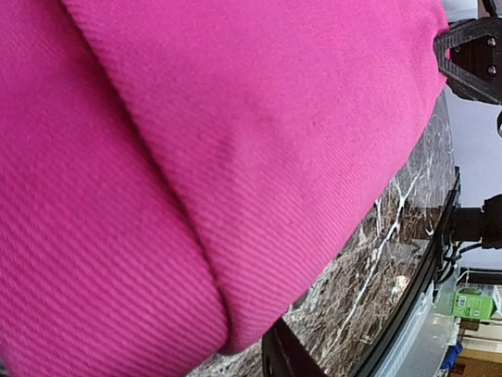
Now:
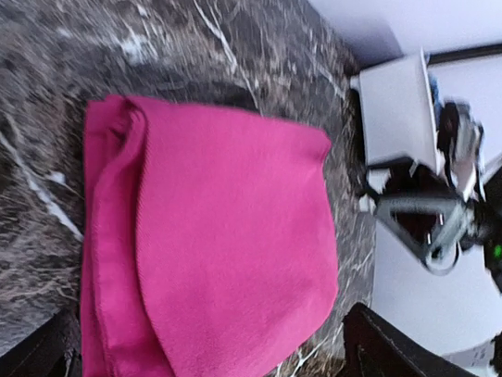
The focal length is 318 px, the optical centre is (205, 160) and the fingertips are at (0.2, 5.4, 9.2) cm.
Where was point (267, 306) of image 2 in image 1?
[341, 33]
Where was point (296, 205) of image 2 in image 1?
out of view
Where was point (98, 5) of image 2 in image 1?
out of view
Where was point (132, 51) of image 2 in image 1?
out of view
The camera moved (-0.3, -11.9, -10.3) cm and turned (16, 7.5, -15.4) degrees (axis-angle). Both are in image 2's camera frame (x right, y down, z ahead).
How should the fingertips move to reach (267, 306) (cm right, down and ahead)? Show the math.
Match in image 1: (341, 33)
Lens distortion: too large to triangulate
Depth by eye ≈ 22.8 cm
Right of the camera ≈ 4.8 cm
Down from the camera ≈ 11.4 cm
From the fingertips = (right, down, depth) - fingertips = (4.8, 11.4, 22.8) - (0.2, 5.4, 9.2) = (4.6, 6.0, 13.6) cm
Would closing now pinch that exact spot? no
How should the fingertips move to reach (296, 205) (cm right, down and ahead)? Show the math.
Match in image 1: out of view, so can't triangulate
Depth by eye ≈ 28.4 cm
Right of the camera ≈ 8.4 cm
Down from the camera ≈ 4.1 cm
From the fingertips = (right, down, depth) - fingertips = (8.4, 4.1, 28.4) - (0.2, 5.4, 9.2) = (8.2, -1.3, 19.2) cm
Would closing now pinch that exact spot? no
